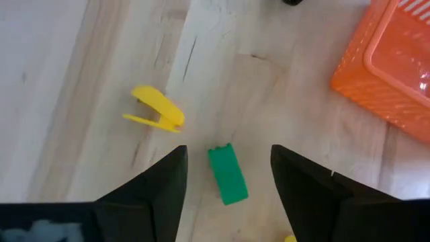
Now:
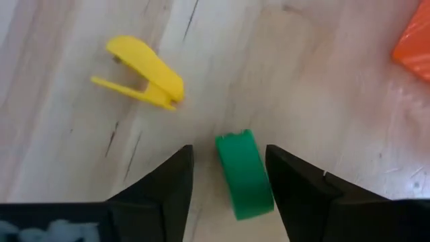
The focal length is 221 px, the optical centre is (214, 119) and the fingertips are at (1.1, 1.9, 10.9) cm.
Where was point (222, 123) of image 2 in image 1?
[212, 139]
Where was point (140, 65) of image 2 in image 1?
[154, 104]
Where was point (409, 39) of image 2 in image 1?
[340, 73]
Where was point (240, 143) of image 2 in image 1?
[225, 153]
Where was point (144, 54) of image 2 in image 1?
[158, 97]
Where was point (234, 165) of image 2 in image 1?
[220, 168]
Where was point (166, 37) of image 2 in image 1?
[170, 81]
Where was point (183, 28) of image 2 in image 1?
[181, 75]
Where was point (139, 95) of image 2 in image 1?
[154, 124]
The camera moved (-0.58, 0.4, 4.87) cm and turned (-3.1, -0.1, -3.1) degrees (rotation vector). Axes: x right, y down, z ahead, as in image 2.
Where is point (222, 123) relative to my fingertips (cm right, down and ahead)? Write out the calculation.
Match in image 1: (212, 139)
Lens distortion: small
Without the rotation = (212, 139) rotated by (3.1, 0.1, 3.1) degrees = (212, 127)
Shift in x = 212 − 222 = -10 px
Pixels from centre = 212 − 214 = -2 px
Depth = (focal length × move right − pixels from centre × move ahead) ÷ shift = (221 × (-0.58) − (-2) × 4.87) ÷ (-10) = (-128.18 − (-9.74)) ÷ (-10) = -118.44 ÷ (-10) = 11.8 cm
Right of the camera = (x − centre x) × depth ÷ focal length = (222 − 214) × 11.8 ÷ 221 = 0.4 cm
Down from the camera = (y − centre y) × depth ÷ focal length = (123 − 119) × 11.8 ÷ 221 = 0.2 cm
Offset = (right, down, depth) − fingertips = (0.4, 0.2, 11.8) − (1.1, 1.9, 10.9) = (-0.7, -1.7, 0.9) cm
Between the fingers? maybe
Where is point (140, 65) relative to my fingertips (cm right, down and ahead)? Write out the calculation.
Match in image 1: (154, 104)
Lens distortion: small
Without the rotation = (154, 104) rotated by (3.1, 0.1, 3.1) degrees = (155, 89)
Shift in y = 89 − 65 = 24 px
Pixels from centre = 89 − 119 = -30 px
Depth = (focal length × move down − pixels from centre × move ahead) ÷ shift = (221 × 0.4 − (-30) × 4.87) ÷ 24 = (88.4 − (-146.1)) ÷ 24 = 234.5 ÷ 24 = 9.8 cm
Right of the camera = (x − centre x) × depth ÷ focal length = (140 − 214) × 9.8 ÷ 221 = -3.3 cm
Down from the camera = (y − centre y) × depth ÷ focal length = (65 − 119) × 9.8 ÷ 221 = -2.4 cm
Offset = (right, down, depth) − fingertips = (-3.3, -2.4, 9.8) − (1.1, 1.9, 10.9) = (-4.4, -4.3, -1.1) cm
Between the fingers? no
